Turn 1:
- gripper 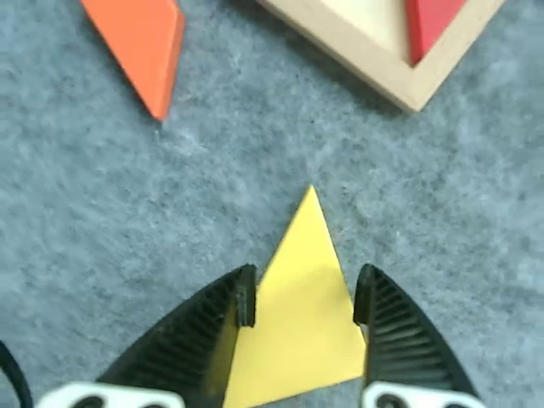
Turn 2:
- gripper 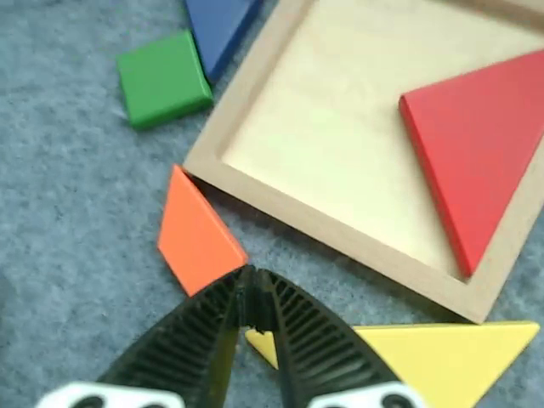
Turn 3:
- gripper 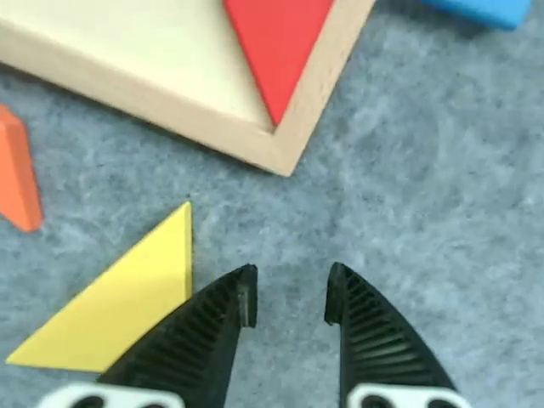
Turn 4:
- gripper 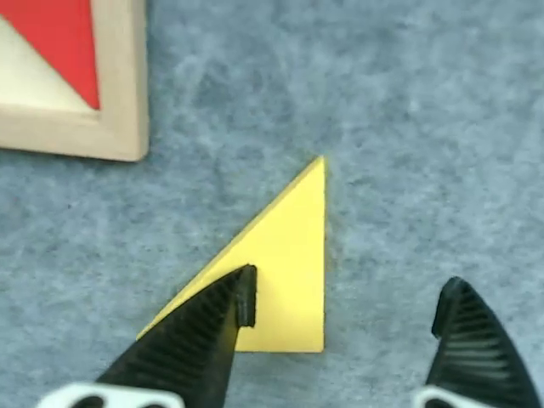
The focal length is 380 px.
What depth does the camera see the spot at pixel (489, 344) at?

87 millimeters

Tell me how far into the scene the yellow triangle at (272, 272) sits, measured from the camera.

116 millimeters

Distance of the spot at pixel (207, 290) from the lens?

106 millimeters

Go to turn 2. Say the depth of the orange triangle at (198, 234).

144 millimeters

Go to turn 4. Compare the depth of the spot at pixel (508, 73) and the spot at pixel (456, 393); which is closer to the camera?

The spot at pixel (456, 393)

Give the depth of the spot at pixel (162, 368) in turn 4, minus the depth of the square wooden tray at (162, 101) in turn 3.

-24 millimeters

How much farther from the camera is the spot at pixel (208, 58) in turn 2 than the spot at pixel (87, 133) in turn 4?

60 millimeters

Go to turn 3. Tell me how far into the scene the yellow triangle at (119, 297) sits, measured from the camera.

130 millimeters

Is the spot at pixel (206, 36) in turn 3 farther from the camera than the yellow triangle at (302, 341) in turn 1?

No

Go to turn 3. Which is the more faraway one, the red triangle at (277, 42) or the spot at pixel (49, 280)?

The spot at pixel (49, 280)

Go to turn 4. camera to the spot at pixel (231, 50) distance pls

96 millimeters

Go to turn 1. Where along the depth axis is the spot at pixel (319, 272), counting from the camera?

127 millimeters

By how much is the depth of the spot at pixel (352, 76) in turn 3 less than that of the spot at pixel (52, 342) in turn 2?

45 millimeters

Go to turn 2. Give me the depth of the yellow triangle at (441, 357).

122 millimeters

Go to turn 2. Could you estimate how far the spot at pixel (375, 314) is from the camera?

136 millimeters

